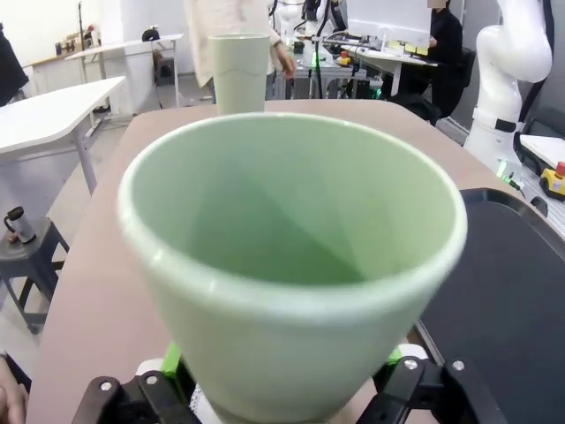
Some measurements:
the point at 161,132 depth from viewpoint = 50.0 cm.
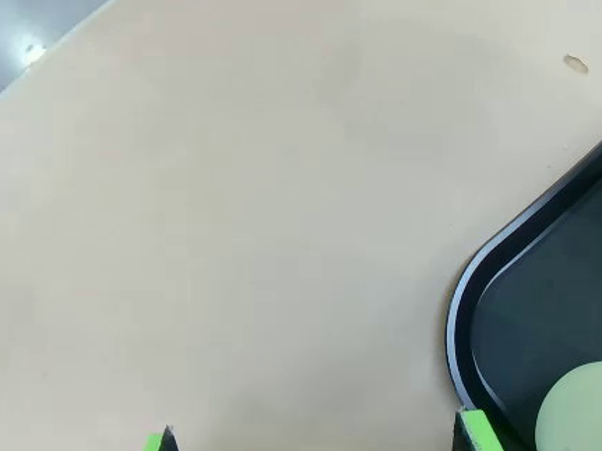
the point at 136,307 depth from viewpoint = 26.3 cm.
